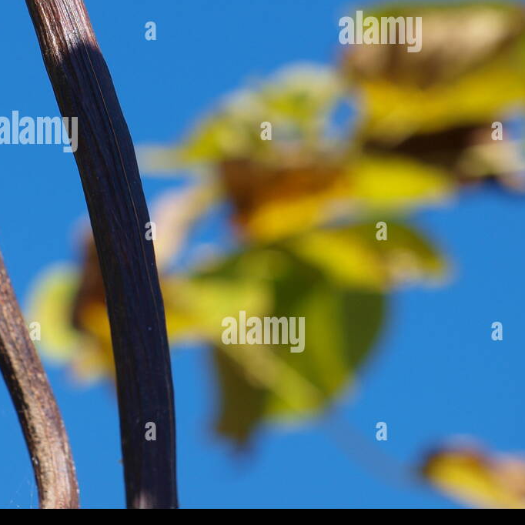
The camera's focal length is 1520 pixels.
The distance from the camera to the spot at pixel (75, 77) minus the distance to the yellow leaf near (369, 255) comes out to -31.9 cm.
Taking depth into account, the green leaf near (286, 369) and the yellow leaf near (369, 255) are 6.4 cm apart.
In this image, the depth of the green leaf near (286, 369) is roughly 68.5 cm.
